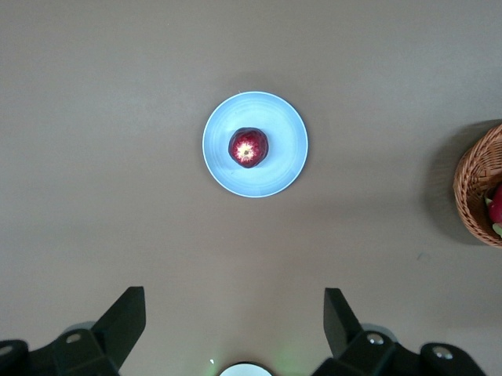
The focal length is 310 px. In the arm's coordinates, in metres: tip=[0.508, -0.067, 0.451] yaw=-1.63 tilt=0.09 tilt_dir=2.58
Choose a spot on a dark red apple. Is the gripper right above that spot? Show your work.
Dark red apple: pixel (248, 145)
Spot straight below the gripper: (258, 185)
Gap right in the image ≈ -0.013 m
Gap up in the image ≈ 0.079 m
Image right, in the arm's axes = (cos(yaw), sin(yaw)) = (cos(-1.63), sin(-1.63)) = (-0.059, -0.998)
Image up, in the arm's axes = (-sin(yaw), cos(yaw)) = (0.998, -0.059)
Move = gap right · image right + gap up · image up = -0.013 · (-0.059, -0.998) + 0.079 · (0.998, -0.059) = (0.080, 0.008) m
Target = tip + move = (0.508, -0.067) + (0.080, 0.008) = (0.588, -0.059) m
Length of the move = √(0.080² + 0.008²) = 0.080 m
Lined up (within 0.02 m)? 0.080 ≥ 0.02, so no
